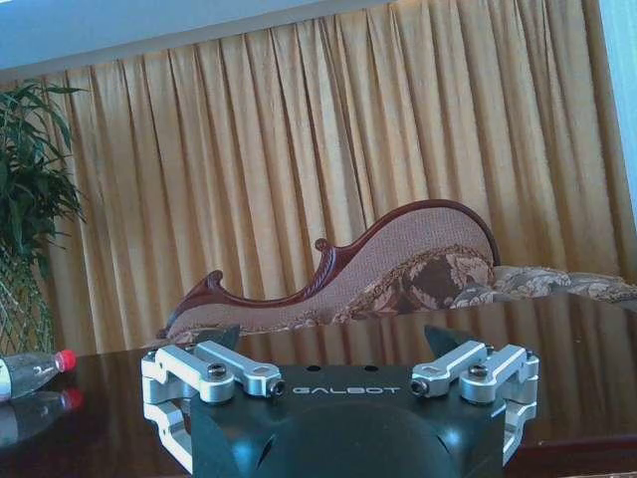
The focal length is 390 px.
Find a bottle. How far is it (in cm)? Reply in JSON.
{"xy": [31, 369], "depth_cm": 57.2}
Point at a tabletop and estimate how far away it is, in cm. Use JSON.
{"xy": [557, 358], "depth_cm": 42.2}
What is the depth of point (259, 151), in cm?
247.4
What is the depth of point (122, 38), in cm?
222.2
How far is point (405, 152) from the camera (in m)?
2.415
